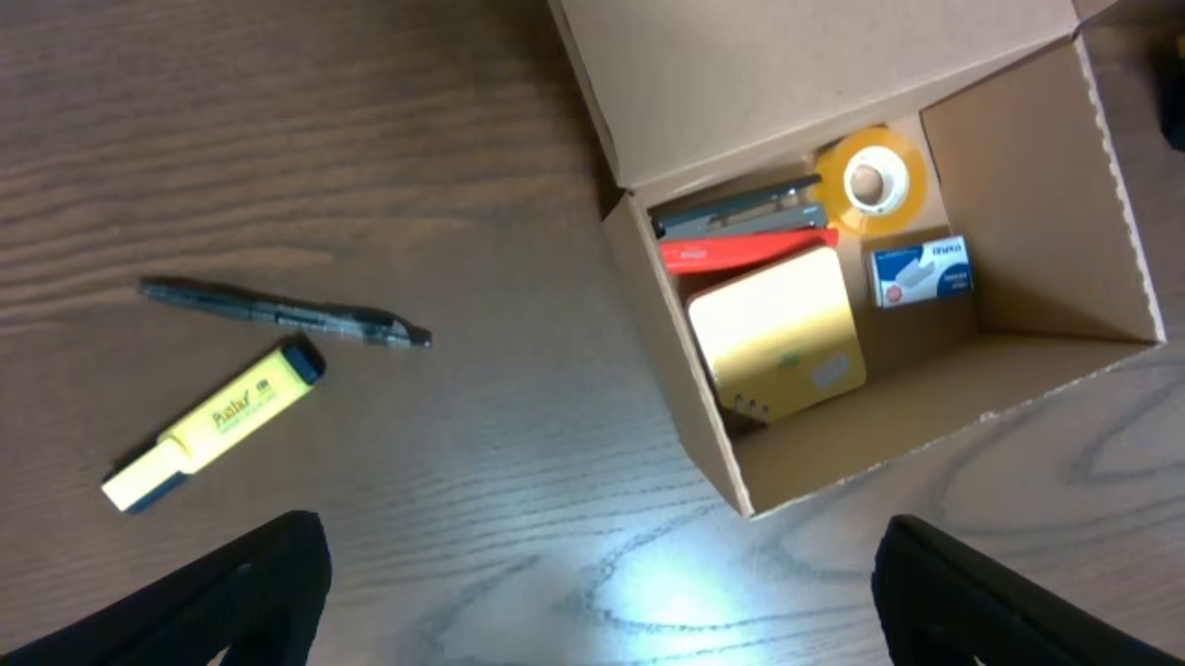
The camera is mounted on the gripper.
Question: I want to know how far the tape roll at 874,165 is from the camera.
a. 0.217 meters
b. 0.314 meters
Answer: b

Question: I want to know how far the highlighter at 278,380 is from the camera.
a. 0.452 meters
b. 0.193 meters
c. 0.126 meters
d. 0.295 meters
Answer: d

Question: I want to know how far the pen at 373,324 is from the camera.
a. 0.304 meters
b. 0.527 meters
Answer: a

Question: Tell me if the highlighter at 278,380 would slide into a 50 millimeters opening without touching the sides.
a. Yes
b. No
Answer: a

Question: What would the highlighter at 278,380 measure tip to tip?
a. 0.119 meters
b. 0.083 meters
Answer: a

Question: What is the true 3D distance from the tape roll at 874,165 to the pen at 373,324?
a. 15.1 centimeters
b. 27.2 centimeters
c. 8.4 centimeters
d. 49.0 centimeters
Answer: b

